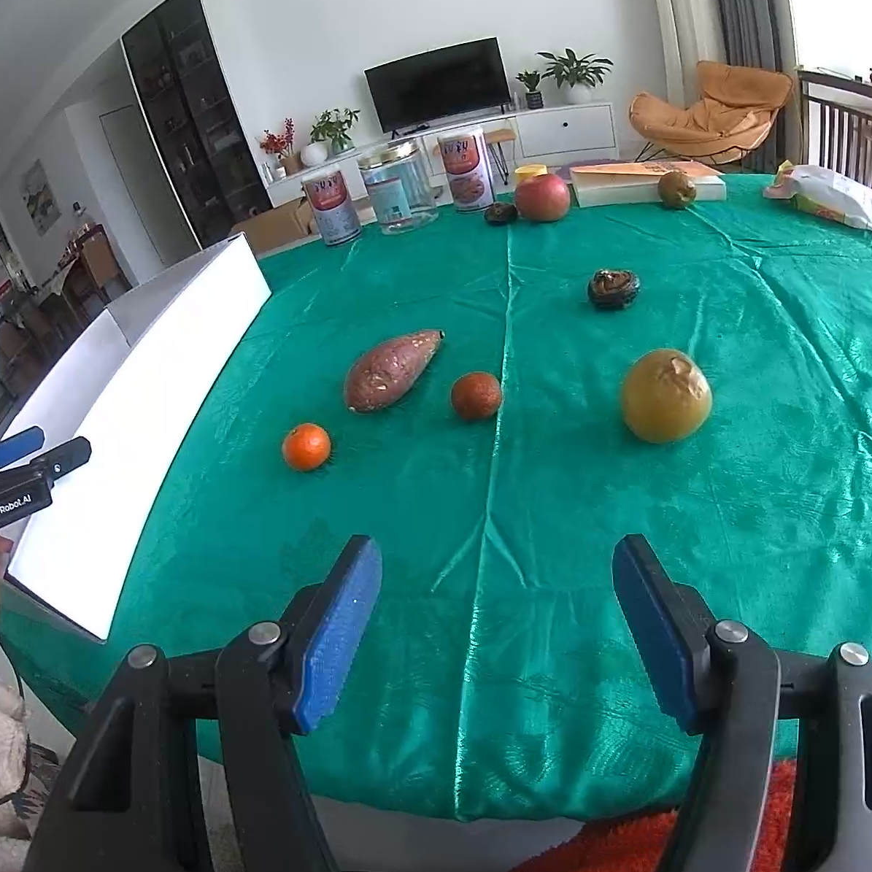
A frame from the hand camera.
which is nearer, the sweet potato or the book The sweet potato.
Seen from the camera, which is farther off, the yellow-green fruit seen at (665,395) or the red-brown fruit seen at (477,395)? The red-brown fruit.
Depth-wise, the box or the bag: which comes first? The box.
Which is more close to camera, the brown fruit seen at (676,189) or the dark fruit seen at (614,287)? The dark fruit.
